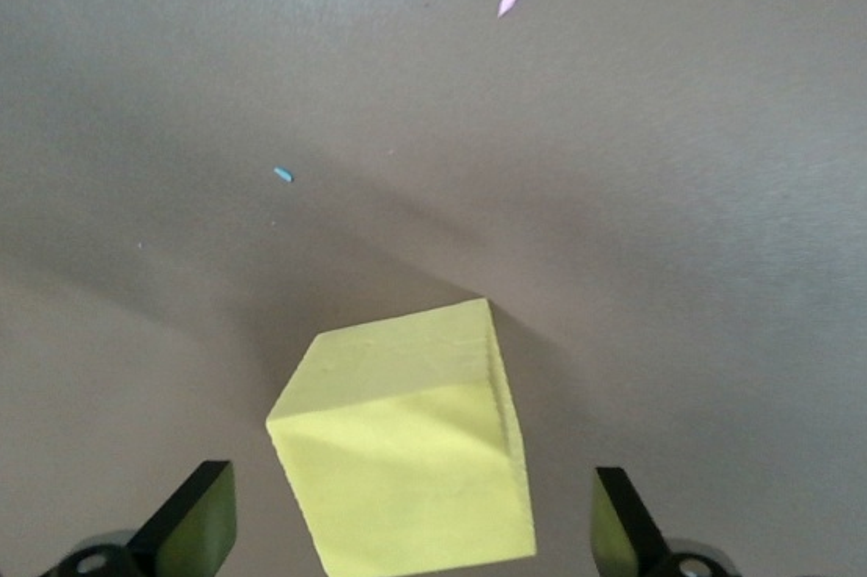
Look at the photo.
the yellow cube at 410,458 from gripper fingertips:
1 centimeter.
